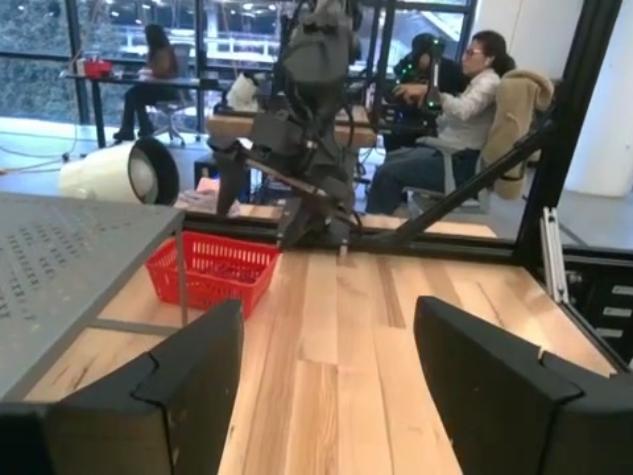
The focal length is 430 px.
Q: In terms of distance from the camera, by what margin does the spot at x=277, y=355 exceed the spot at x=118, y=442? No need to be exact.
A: 0.4 metres.
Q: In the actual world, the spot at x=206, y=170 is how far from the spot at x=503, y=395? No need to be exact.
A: ~2.6 metres
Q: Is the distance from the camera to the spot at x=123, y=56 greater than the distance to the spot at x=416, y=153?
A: yes
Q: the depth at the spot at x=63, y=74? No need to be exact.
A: About 3.6 metres.
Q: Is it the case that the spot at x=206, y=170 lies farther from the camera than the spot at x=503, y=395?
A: yes
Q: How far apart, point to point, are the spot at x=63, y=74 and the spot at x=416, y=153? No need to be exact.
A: Looks like 3.2 metres.
